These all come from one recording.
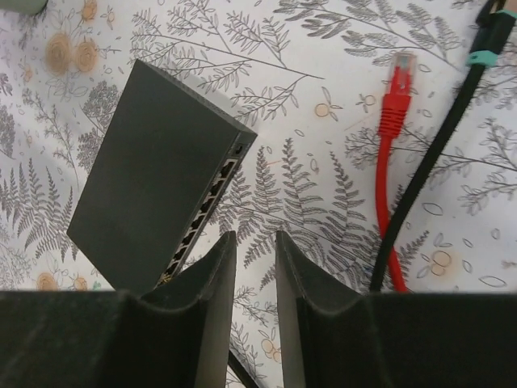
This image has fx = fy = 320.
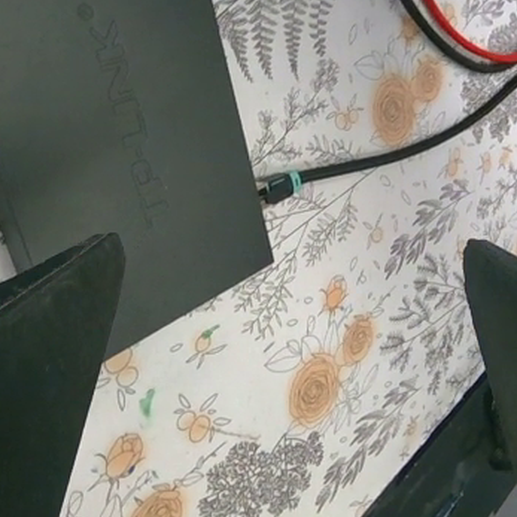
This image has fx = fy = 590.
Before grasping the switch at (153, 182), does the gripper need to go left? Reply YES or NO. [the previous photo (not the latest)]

YES

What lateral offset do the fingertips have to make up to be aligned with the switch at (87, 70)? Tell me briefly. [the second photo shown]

7.2 centimeters to the left.

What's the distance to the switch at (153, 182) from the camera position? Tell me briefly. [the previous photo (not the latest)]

Depth: 22.1 centimeters.

